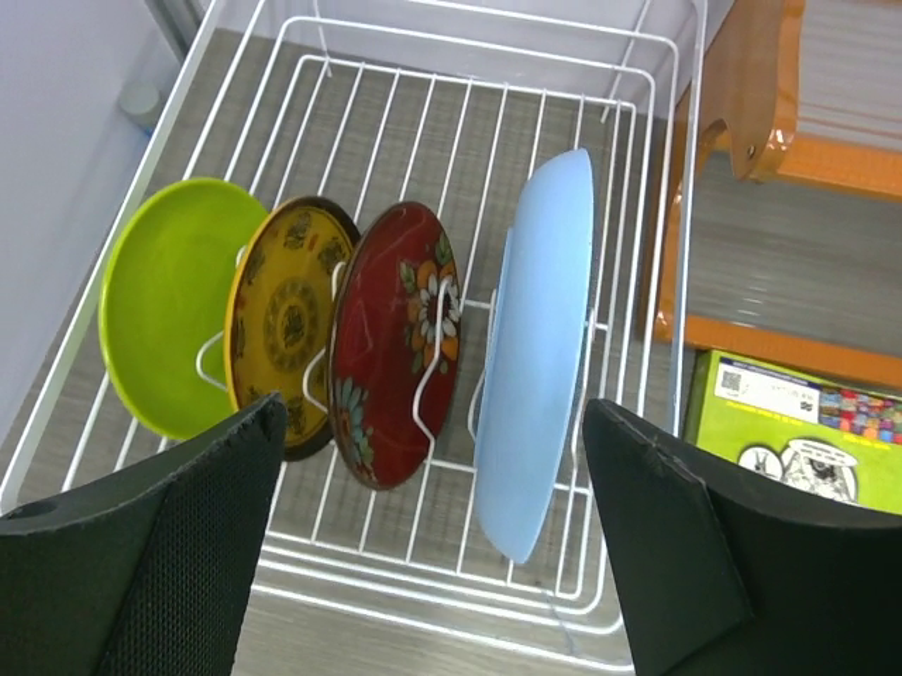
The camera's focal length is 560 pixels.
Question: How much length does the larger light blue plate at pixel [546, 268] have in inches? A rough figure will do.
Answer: 7 inches.

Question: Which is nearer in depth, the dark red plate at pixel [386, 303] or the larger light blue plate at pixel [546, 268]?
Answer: The larger light blue plate.

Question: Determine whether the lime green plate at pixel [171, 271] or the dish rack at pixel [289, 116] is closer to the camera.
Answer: The lime green plate.

